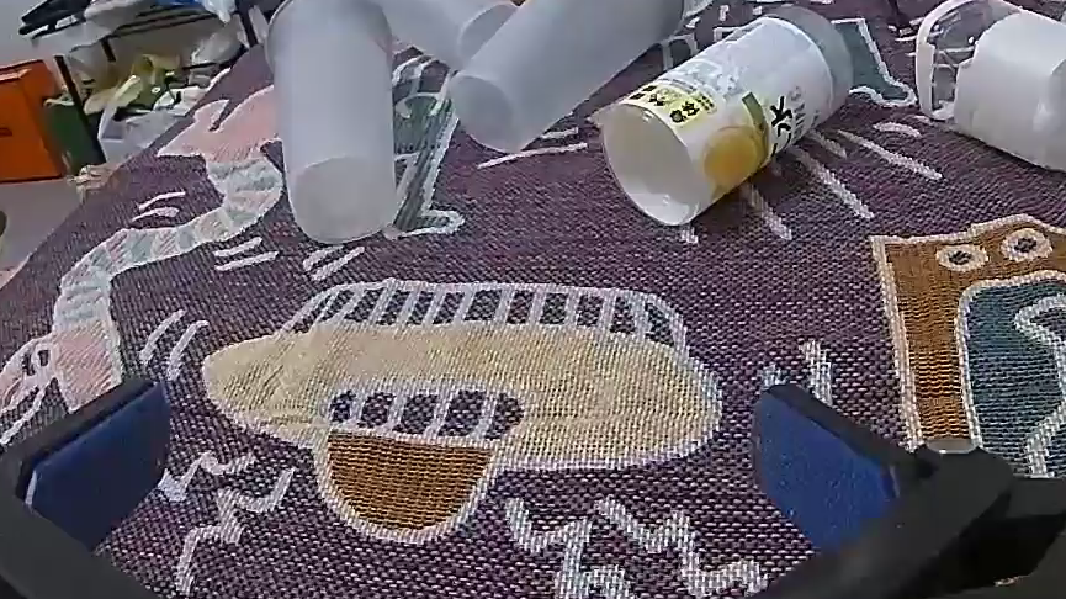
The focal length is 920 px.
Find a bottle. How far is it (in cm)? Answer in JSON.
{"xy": [683, 141], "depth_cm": 37.3}
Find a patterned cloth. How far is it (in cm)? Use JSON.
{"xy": [477, 419], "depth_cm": 33.3}
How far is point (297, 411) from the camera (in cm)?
35.7
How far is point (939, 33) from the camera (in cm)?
39.0
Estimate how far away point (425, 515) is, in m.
0.298
